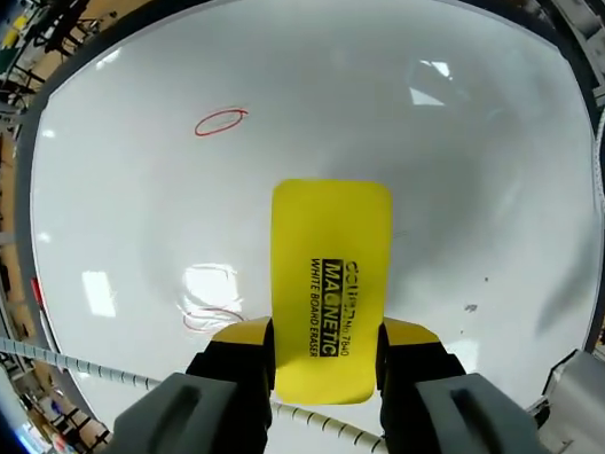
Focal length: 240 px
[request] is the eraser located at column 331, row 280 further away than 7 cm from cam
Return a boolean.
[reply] true
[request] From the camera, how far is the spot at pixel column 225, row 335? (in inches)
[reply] ~3.3 in
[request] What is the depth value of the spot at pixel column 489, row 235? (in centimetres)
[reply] ~15.7 cm
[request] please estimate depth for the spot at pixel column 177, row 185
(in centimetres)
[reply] ~17.0 cm
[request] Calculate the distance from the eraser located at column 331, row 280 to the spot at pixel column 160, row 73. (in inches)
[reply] ~9.2 in
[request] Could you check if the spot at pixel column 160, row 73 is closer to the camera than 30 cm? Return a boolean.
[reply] true
